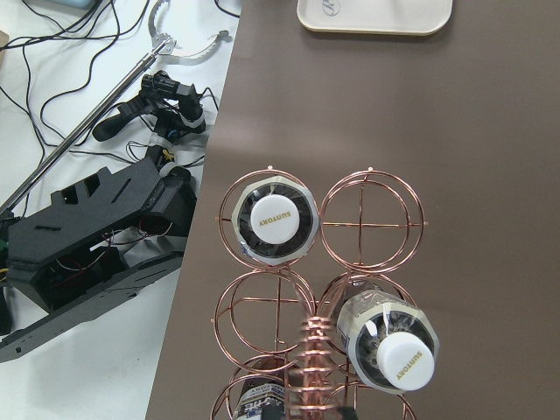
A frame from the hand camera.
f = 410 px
From the lens, pixel 521,309 is about 512mm away.
The range from the camera to pixel 43,168 is 753mm.
Pixel 374,44 lies at roughly 595mm from the camera.
Looking at pixel 117,158 and pixel 477,278, what sits nearer the lens is pixel 477,278.
The straight-line distance between pixel 43,168 and pixel 521,309 is 807mm.
